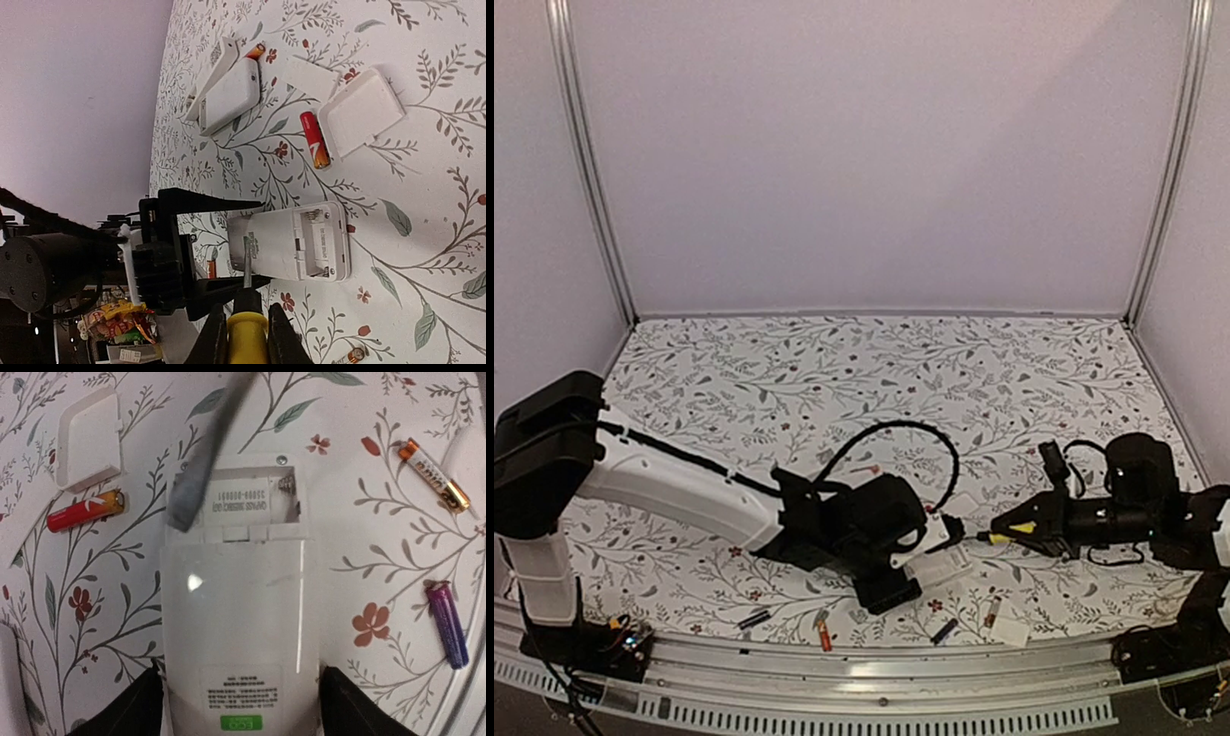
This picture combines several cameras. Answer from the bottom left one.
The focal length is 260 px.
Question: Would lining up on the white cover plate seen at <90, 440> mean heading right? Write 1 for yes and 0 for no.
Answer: 0

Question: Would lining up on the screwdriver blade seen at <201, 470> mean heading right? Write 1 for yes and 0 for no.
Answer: 0

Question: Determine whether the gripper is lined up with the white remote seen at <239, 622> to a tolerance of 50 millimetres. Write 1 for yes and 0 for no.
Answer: 1

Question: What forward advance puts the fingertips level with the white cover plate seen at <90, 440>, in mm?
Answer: 65

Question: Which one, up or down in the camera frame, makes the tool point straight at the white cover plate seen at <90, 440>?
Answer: up

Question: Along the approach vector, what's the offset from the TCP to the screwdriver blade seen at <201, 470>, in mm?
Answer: 37

